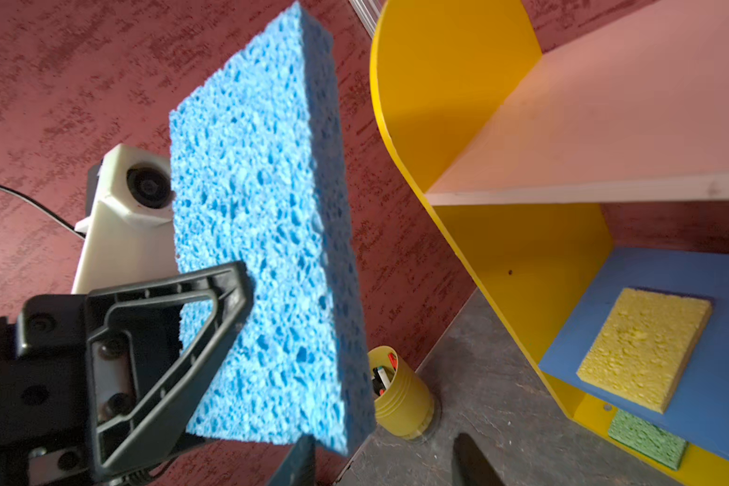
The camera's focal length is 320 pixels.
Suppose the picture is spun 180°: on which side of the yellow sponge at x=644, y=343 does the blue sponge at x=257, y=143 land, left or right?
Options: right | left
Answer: right
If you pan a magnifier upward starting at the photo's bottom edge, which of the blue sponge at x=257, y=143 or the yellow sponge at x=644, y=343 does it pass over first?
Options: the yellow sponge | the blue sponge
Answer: the yellow sponge
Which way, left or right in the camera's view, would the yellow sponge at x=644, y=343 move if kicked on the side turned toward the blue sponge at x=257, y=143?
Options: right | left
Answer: right
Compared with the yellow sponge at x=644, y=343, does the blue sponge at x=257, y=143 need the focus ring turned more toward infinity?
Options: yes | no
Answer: no
